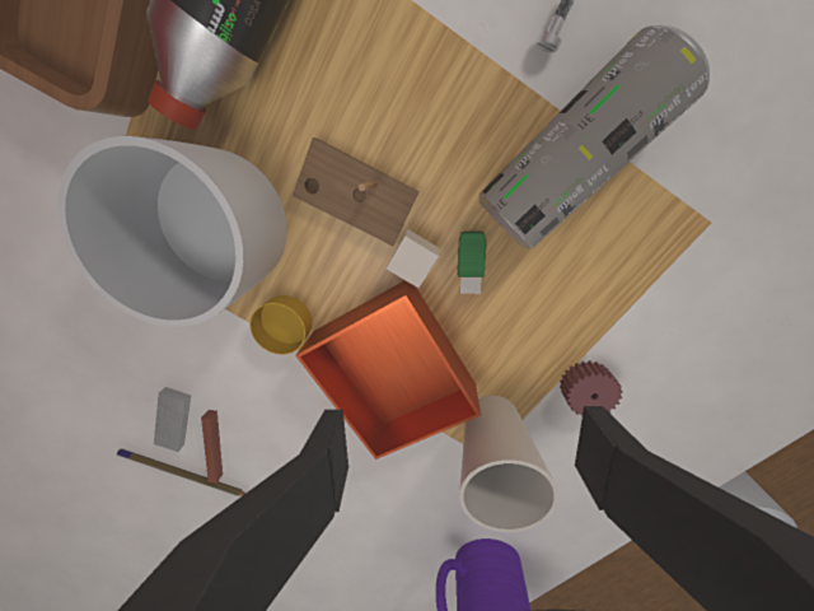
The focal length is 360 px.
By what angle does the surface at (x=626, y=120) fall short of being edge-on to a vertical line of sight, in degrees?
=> 90
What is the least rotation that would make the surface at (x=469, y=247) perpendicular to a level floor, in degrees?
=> 89
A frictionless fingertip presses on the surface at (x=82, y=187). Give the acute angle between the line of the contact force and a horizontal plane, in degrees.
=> 0
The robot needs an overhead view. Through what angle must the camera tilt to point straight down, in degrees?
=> 22
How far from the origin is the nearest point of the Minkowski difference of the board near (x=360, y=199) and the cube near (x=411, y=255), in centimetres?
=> 0.3
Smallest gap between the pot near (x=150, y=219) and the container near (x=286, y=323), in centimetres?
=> 1.6
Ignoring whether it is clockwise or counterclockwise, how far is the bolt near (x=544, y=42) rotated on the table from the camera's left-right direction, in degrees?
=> 68
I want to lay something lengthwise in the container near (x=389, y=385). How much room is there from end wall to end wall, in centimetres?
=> 11.2
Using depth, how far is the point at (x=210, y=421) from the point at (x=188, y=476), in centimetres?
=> 9.4
